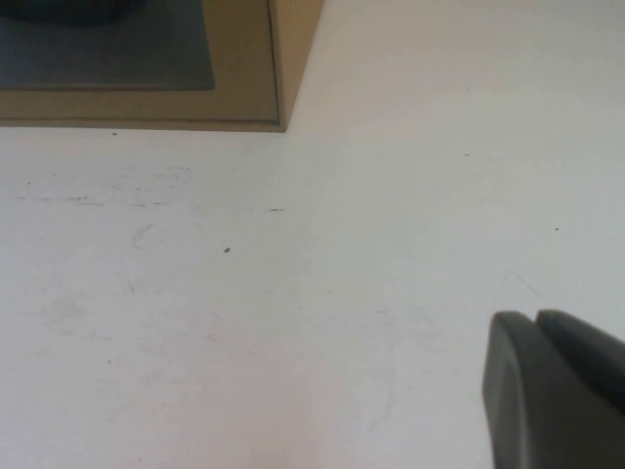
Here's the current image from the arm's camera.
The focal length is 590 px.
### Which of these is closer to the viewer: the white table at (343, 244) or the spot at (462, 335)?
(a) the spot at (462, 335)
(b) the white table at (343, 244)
a

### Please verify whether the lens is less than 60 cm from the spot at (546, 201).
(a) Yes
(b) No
a

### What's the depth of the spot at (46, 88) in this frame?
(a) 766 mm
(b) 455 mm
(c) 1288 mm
b

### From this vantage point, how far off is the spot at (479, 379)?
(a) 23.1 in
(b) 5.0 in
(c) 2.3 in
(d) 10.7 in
d

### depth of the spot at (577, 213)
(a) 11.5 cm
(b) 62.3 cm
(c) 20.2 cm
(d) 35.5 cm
d

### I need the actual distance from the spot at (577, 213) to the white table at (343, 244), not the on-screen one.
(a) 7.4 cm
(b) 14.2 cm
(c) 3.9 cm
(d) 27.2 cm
b

